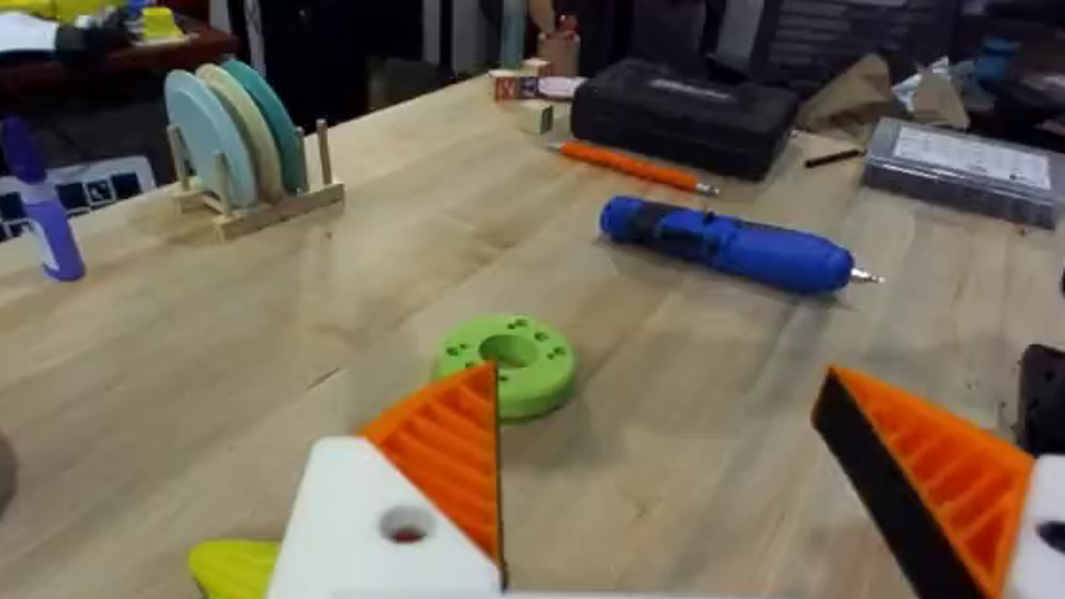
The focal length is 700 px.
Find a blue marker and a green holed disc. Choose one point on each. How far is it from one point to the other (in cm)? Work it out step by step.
Blue marker: at (41, 203), depth ≈ 49.3 cm
Green holed disc: at (531, 353), depth ≈ 46.0 cm
Difference in the image plane ≈ 36.1 cm
Depth difference = 49.3 - 46.0 = 3.3 cm
Distance = √(difference in the image plane² + depth difference²) = √(36.1² + 3.3²) = 36.3 cm
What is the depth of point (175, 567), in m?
0.33
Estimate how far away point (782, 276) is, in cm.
55.4
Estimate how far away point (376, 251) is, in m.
0.58
